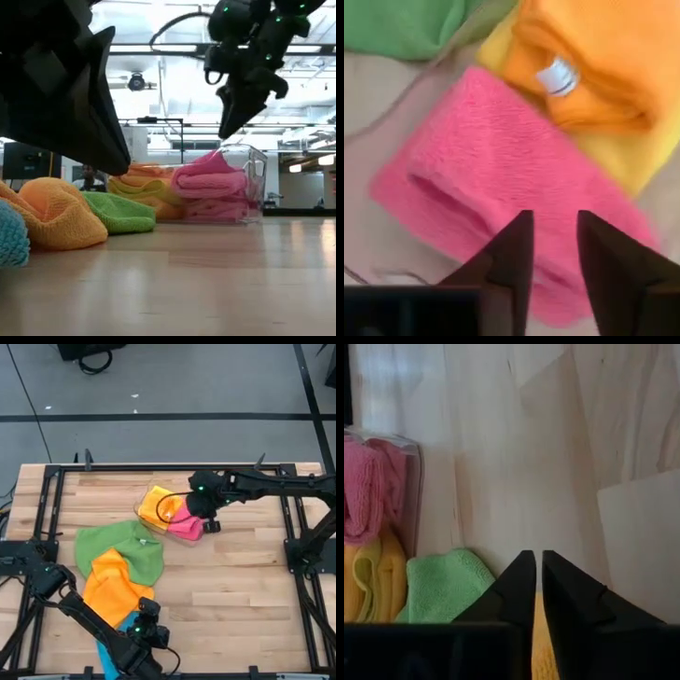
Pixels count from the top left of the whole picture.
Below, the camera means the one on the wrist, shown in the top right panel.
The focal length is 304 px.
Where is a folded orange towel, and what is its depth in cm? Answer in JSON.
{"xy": [609, 51], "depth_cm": 17.6}
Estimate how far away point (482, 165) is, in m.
0.161
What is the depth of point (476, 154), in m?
0.161
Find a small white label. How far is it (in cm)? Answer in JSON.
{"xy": [558, 77], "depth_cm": 16.9}
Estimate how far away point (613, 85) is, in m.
0.173
